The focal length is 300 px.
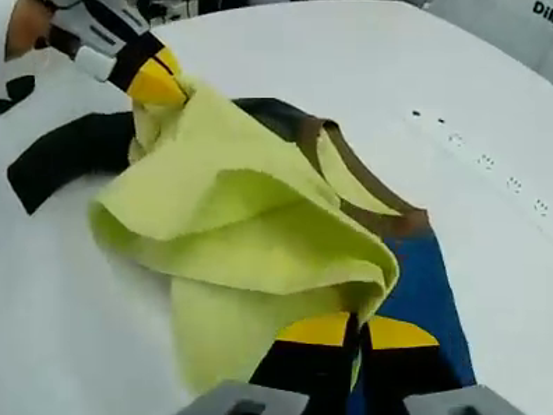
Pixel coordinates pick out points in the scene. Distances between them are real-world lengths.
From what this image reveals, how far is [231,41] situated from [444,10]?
80.1 cm

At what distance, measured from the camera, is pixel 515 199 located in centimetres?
22.6

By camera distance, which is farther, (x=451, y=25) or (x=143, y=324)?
(x=451, y=25)

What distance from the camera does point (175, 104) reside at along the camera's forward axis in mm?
204

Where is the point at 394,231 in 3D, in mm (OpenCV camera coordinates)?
(86, 19, 203)

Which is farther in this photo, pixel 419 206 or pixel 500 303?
pixel 419 206

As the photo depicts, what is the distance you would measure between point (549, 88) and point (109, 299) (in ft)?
2.896

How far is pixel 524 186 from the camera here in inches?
9.31

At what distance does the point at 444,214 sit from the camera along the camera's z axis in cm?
21.7

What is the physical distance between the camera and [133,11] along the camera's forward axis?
0.187 m

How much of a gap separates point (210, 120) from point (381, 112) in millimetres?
198

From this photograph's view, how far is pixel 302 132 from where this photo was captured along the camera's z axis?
0.266 m

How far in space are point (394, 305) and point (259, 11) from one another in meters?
0.598

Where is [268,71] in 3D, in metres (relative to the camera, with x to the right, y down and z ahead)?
(-0.016, -0.171, 0.349)

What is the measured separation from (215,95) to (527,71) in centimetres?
76.3

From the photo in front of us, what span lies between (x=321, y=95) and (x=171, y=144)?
0.195 m

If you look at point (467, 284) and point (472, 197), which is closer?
point (467, 284)

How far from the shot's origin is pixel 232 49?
0.394m

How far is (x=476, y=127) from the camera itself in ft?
0.973

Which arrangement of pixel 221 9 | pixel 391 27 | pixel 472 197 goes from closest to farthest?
pixel 472 197
pixel 391 27
pixel 221 9

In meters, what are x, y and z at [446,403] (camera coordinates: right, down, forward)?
(0.033, 0.045, 0.046)

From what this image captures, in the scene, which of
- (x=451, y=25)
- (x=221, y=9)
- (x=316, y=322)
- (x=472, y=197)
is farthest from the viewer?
(x=221, y=9)

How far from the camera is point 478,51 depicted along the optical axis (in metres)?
0.505
